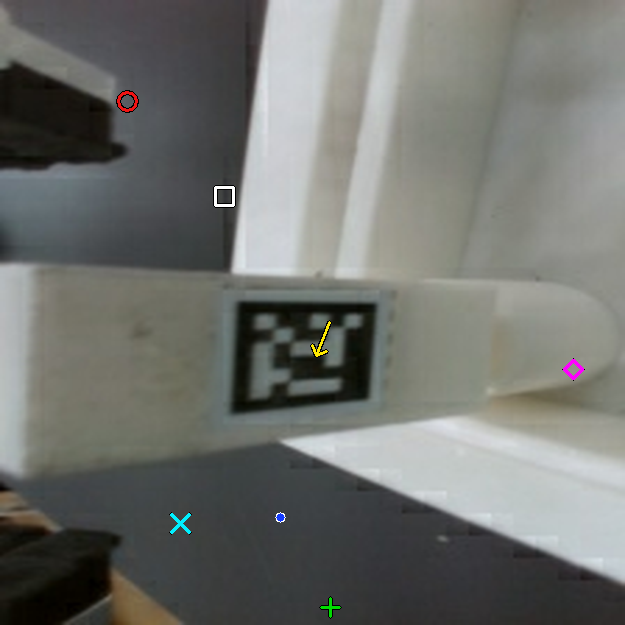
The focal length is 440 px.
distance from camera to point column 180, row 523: 241mm.
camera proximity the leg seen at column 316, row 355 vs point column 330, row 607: The leg seen at column 316, row 355.
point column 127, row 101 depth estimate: 241mm.
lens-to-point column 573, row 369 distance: 130mm.
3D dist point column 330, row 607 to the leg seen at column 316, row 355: 155mm.
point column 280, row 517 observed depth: 203mm.
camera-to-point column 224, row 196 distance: 209mm.
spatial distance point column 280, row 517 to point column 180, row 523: 54mm.
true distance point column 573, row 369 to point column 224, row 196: 126mm.
